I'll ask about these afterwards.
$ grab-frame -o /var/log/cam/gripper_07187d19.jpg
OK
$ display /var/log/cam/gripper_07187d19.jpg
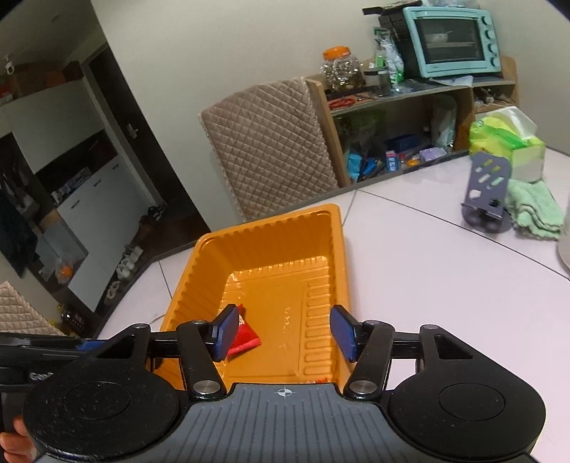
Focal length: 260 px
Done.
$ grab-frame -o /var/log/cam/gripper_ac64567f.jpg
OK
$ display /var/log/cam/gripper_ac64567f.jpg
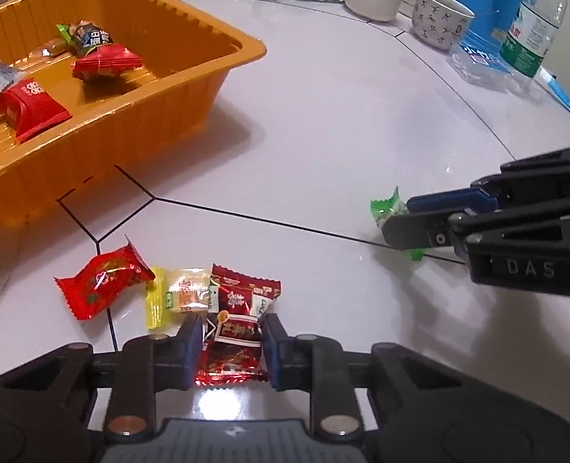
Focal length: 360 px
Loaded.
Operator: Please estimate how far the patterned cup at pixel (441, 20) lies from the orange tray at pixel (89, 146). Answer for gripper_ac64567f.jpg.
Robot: around 17.6in
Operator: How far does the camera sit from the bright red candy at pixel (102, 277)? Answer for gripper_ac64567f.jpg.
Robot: around 5.9in
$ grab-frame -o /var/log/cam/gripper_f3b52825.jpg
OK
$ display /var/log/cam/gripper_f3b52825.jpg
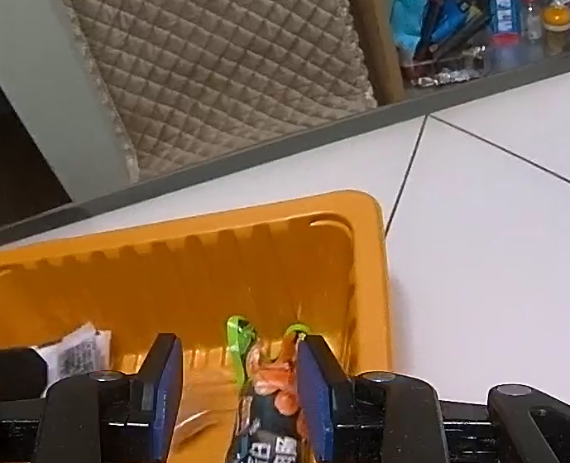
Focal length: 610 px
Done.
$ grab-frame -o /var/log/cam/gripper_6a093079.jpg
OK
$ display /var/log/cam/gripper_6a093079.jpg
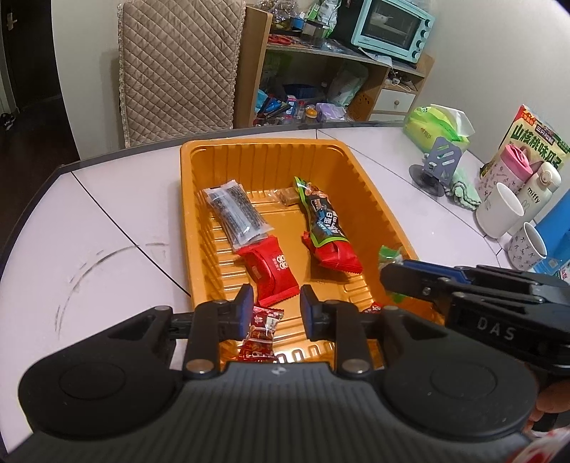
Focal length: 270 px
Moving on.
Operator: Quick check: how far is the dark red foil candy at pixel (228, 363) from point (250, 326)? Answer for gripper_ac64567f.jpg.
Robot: around 0.7in
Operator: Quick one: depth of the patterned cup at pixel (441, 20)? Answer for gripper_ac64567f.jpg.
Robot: around 15.3in
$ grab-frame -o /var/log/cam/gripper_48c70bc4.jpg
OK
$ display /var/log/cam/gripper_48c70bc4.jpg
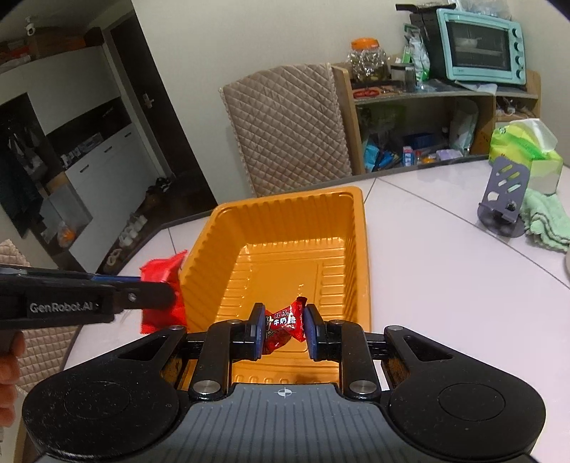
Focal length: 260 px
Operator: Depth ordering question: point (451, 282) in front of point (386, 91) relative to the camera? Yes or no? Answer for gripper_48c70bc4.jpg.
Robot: yes
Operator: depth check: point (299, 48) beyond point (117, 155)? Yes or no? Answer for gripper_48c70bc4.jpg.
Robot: no
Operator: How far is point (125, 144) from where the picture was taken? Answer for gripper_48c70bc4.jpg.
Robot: around 89.2in
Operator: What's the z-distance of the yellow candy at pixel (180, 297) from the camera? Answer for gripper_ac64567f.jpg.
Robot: around 6.1in
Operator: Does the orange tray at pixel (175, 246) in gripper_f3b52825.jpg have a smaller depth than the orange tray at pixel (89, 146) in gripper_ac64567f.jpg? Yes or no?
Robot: no
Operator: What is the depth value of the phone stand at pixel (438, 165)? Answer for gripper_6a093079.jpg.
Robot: around 16.0in
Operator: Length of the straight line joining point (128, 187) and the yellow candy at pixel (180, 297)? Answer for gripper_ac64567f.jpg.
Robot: around 3.7in
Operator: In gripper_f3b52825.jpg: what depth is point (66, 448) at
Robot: around 2.9in
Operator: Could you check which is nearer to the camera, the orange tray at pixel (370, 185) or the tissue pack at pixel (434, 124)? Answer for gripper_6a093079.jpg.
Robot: the orange tray
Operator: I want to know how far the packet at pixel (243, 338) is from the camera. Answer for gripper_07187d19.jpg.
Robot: around 11.6in
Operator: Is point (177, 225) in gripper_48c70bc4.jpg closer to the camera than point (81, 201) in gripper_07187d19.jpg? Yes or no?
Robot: yes
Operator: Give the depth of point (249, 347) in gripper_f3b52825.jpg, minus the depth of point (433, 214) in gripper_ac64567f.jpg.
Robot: 4.1in
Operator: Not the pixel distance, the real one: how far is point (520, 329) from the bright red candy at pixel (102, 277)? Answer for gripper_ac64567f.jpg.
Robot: around 10.3in
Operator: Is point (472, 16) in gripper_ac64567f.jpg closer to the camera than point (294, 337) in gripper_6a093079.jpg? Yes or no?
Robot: no
